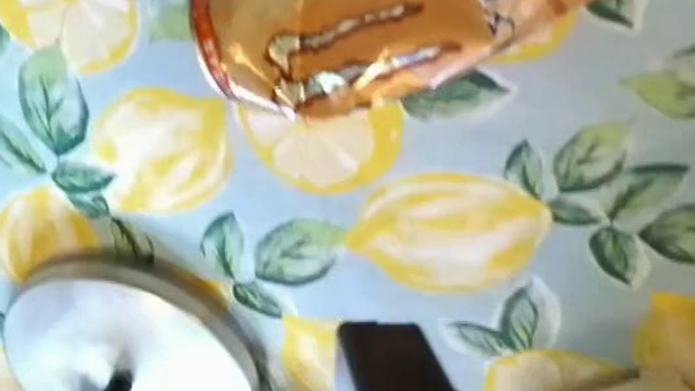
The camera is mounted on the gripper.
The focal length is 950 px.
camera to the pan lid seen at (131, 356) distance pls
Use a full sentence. The pan lid seen at (131, 356) appears at a camera distance of 50.9 centimeters.
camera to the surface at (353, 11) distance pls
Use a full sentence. The surface at (353, 11) appears at a camera distance of 34.4 centimeters.
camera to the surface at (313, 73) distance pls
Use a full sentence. The surface at (313, 73) appears at a camera distance of 35.2 centimeters.
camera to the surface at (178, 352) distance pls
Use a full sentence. The surface at (178, 352) appears at a camera distance of 50.1 centimeters.
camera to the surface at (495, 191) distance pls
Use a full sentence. The surface at (495, 191) appears at a camera distance of 42.4 centimeters.
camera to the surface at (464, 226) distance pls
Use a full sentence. The surface at (464, 226) appears at a camera distance of 43.9 centimeters.
